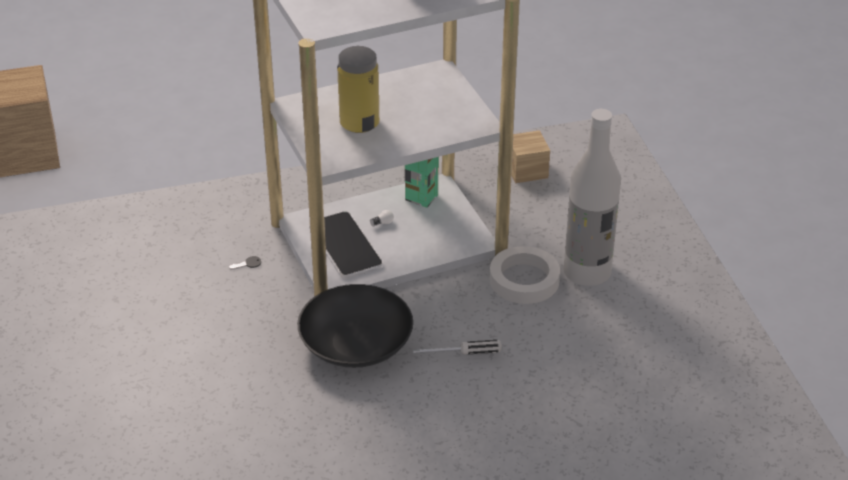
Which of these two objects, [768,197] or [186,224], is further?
[768,197]

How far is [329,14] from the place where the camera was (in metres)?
2.10

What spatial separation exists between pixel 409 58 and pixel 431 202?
1.80m

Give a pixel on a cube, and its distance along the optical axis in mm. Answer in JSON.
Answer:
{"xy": [530, 157], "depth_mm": 2559}

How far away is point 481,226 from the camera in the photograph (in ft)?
8.12

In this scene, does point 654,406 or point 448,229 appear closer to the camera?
point 654,406

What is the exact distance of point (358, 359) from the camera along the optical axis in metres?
2.25

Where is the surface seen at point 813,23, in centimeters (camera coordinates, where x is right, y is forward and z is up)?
(112.6, 440.1, 62.6)

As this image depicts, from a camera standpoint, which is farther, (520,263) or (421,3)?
(520,263)

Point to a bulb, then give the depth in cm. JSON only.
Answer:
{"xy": [382, 218], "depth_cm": 246.2}

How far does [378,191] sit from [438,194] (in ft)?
0.33

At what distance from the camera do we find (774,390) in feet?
7.26

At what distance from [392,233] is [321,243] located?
225 mm

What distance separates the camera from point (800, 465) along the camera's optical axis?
82.79 inches

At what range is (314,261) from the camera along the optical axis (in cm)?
228.3

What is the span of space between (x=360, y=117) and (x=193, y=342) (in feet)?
1.38

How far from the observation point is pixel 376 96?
2.25 meters

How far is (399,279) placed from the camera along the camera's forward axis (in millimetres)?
2385

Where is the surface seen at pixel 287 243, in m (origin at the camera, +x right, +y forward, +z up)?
(-0.221, 2.466, -0.006)
